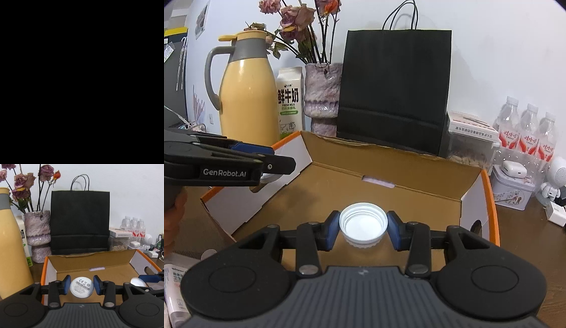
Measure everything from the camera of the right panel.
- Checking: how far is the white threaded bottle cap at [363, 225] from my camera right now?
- 0.128 m.
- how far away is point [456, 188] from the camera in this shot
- 0.268 m.
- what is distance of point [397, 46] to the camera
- 0.332 m.
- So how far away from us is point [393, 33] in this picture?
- 0.325 m.
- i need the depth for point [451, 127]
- 0.300 m.
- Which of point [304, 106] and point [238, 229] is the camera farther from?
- Point [304, 106].
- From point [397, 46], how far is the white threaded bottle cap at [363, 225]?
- 0.367 m.
